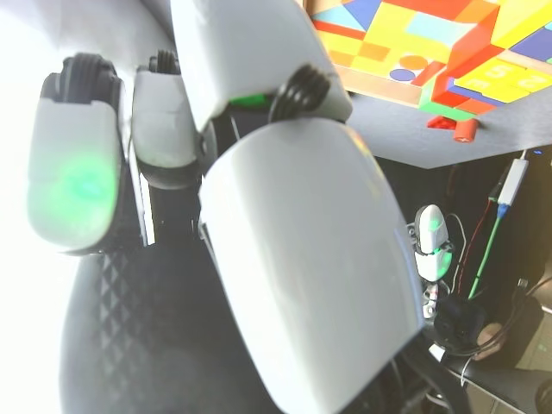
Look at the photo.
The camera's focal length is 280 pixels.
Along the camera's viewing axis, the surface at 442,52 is 24.0 cm out.
